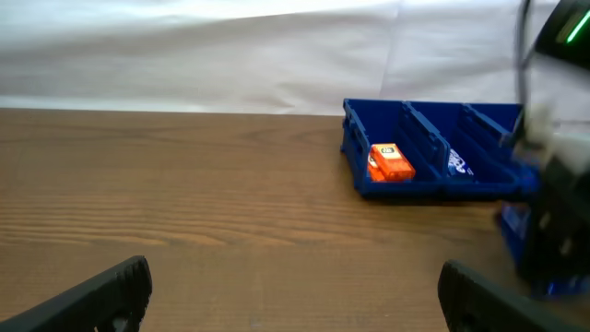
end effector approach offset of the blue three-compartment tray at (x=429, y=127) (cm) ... 31.3
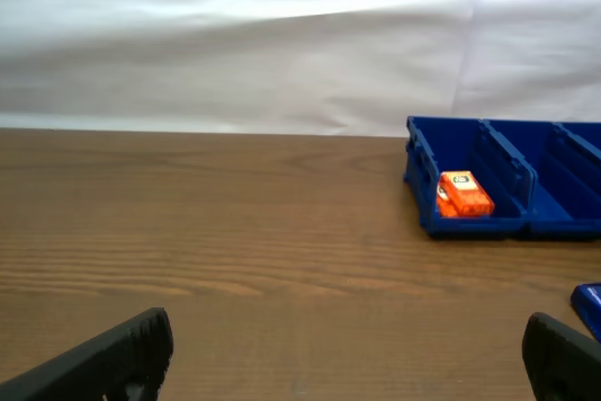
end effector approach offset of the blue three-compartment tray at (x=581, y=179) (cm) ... 33.3
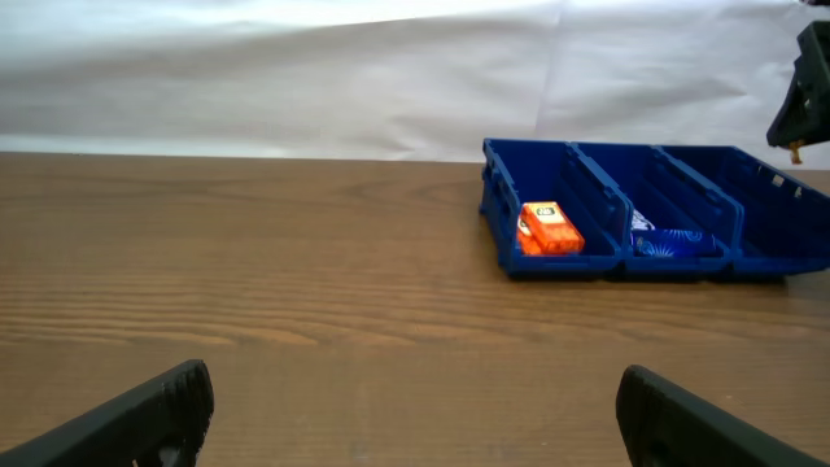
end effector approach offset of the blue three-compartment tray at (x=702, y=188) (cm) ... 31.8
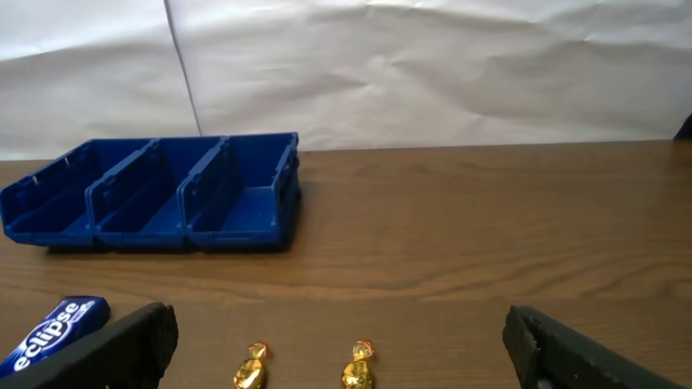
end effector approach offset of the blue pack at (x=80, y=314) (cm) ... 13.3
